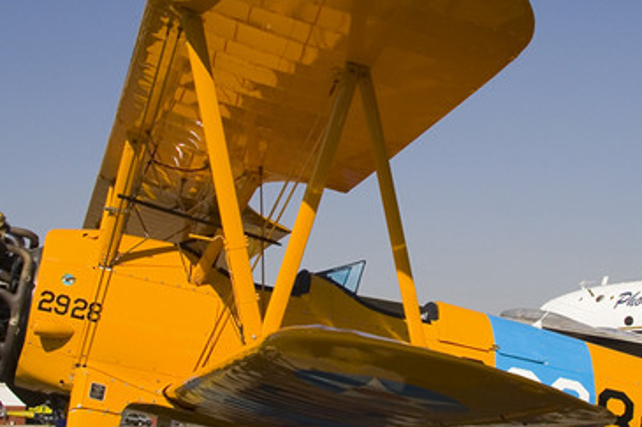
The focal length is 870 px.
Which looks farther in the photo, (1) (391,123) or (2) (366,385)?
(1) (391,123)

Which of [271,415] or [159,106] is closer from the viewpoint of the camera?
[271,415]

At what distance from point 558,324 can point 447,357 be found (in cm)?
1946

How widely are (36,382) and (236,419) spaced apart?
1.28 metres

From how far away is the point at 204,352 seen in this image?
5813 millimetres

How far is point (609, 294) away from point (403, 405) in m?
25.9

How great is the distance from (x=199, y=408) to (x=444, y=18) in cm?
287

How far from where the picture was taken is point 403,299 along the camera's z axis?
5.76 metres

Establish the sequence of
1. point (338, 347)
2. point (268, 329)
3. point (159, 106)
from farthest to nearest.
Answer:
point (159, 106) → point (268, 329) → point (338, 347)

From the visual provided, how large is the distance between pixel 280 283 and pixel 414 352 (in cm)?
187

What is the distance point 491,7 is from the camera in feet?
16.9

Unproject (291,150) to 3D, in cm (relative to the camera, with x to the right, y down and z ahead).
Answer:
(-25, -54, 745)

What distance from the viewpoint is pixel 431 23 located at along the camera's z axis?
5405mm

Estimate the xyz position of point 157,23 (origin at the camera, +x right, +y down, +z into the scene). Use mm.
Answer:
(-1031, -1207, 5674)

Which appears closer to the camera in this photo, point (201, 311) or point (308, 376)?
point (308, 376)

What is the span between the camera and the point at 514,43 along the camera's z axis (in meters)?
5.51

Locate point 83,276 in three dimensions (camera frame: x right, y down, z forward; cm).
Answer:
(-153, 41, 582)

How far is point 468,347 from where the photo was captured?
6244mm

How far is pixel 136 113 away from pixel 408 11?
8.30 ft

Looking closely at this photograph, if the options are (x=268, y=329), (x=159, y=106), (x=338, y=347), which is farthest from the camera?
(x=159, y=106)

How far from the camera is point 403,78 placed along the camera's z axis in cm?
618

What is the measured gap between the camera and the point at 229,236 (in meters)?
5.13

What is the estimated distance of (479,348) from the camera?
6.29 m
